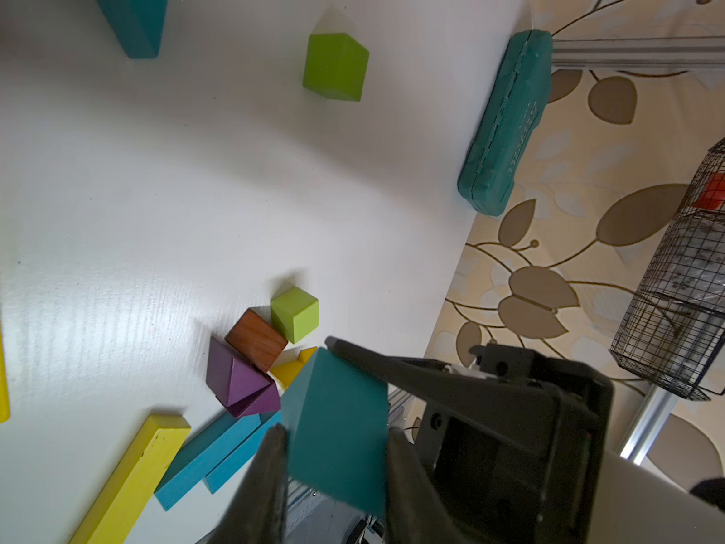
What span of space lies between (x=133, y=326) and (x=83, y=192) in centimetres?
7.4

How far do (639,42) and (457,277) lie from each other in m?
0.510

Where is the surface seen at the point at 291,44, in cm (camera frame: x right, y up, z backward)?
(-4.6, 13.5, -18.8)

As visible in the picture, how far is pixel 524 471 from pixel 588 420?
2.7 cm

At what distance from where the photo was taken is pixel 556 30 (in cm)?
61.7

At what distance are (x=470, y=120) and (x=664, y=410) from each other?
1.989ft

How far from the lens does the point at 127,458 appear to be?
0.186 m

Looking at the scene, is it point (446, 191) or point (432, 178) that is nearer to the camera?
point (432, 178)

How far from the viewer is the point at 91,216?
0.433ft

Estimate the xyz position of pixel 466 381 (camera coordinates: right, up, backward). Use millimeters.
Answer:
(36, -36, -111)

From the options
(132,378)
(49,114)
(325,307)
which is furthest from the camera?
(325,307)

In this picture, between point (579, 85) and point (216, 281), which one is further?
point (579, 85)

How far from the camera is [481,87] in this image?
0.467m

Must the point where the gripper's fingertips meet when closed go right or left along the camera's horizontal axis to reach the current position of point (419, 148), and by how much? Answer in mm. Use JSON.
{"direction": "right", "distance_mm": 75}

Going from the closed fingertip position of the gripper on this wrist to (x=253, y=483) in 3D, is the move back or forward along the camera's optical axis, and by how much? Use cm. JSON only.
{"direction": "back", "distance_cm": 2.6}

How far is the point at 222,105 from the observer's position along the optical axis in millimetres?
165

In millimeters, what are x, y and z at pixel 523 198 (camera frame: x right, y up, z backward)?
(360, 157, -726)

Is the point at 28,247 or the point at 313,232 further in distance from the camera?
the point at 313,232

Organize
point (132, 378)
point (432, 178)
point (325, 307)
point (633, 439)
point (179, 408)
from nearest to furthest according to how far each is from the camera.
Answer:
point (132, 378) → point (179, 408) → point (325, 307) → point (432, 178) → point (633, 439)

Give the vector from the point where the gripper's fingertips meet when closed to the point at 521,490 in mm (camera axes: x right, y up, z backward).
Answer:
(61, -18, -12)

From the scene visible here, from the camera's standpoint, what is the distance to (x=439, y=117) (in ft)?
1.273

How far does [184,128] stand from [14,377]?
13.8 centimetres

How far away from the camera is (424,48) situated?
0.310 metres

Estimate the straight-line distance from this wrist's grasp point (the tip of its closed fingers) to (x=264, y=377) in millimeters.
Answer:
160

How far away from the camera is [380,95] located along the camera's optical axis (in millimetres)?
278

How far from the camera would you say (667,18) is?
534 mm

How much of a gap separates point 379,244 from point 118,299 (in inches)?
10.79
